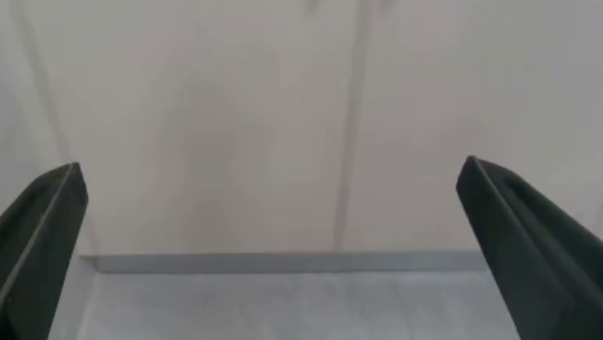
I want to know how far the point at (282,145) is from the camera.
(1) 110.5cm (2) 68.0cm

(2)

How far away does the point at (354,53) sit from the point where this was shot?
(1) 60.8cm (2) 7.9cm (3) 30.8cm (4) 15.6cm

(1)

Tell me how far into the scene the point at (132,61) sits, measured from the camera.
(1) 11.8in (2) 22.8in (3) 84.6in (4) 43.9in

(2)

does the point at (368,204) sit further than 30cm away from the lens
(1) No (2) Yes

(2)

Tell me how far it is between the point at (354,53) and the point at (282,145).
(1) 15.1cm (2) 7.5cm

(1)

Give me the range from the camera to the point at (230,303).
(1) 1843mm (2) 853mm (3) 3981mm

(2)

